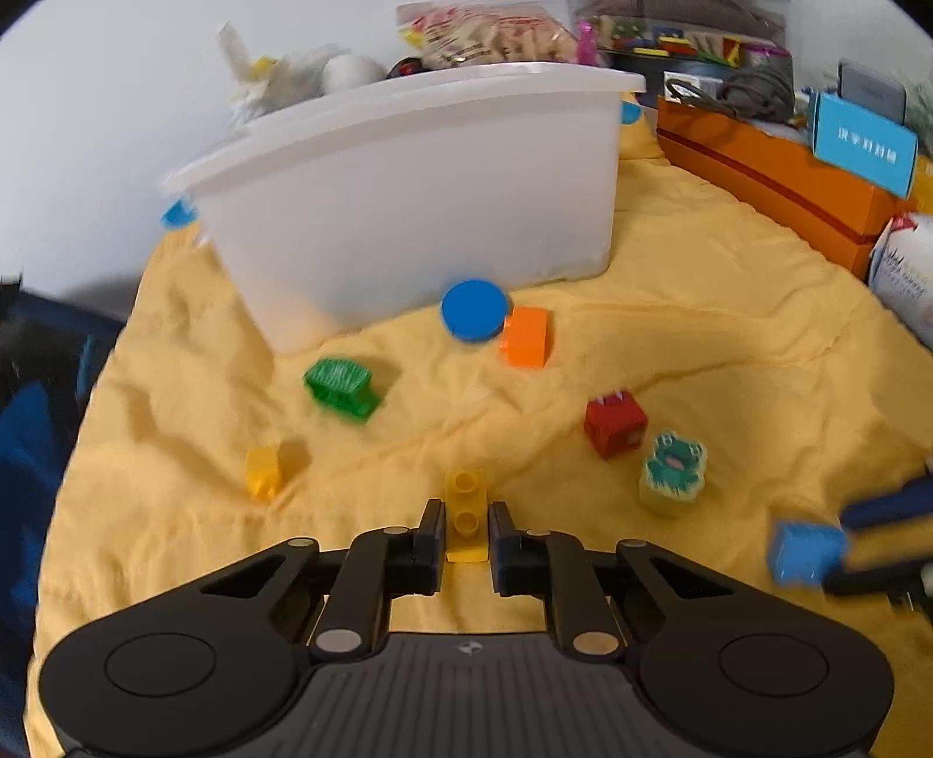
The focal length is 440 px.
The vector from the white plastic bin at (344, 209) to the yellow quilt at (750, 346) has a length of 23.7 centimetres.
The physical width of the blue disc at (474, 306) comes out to 3.9 centimetres.
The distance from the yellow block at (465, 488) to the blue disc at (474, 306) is 12.6 centimetres.
